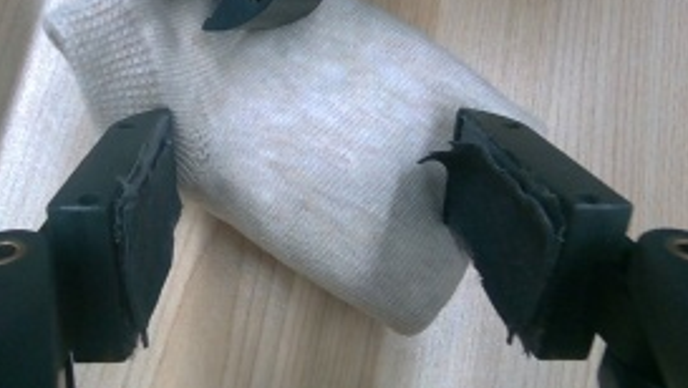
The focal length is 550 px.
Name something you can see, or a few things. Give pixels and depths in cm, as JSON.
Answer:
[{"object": "cloth", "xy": [321, 152], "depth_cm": 9.9}]

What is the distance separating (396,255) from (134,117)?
5.3cm

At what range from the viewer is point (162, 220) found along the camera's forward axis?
0.276 feet

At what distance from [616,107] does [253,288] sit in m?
0.102

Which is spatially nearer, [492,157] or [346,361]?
[492,157]

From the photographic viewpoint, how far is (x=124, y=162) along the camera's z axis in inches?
2.90

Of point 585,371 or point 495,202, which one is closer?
point 495,202

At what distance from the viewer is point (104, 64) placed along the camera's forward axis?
0.310ft

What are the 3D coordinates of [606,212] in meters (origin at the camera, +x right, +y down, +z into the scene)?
(0.033, 0.002, 0.074)

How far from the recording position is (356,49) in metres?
0.104

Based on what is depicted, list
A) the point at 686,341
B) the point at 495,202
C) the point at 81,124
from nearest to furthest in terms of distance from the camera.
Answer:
the point at 686,341 < the point at 495,202 < the point at 81,124

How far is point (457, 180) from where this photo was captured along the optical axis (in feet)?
0.307

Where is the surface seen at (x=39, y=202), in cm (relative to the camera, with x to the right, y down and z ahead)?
(-6.7, 0.2, 11.4)

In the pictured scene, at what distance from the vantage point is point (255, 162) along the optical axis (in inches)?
3.87

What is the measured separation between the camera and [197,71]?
0.316ft

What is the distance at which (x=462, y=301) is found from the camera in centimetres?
13.1

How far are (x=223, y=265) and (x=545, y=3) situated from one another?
0.106 metres
